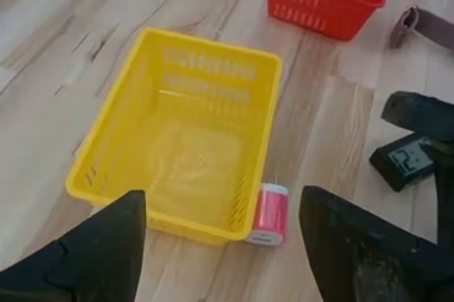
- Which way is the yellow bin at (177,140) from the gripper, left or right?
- left
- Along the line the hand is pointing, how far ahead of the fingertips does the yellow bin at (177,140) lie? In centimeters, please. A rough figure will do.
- approx. 21 cm
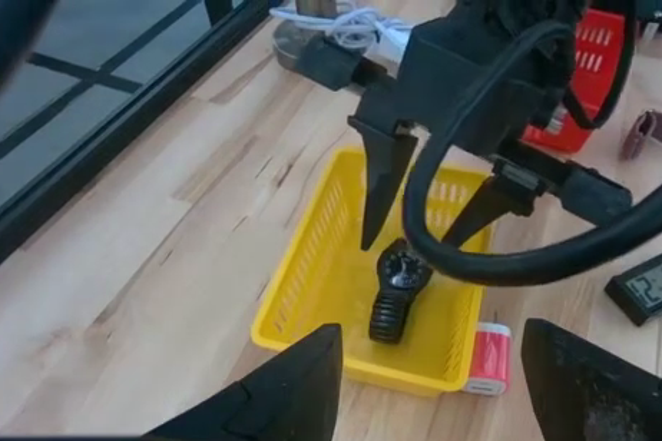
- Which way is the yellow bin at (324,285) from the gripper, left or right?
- left
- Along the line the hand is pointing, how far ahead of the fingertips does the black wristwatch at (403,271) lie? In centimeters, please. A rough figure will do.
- approx. 19 cm
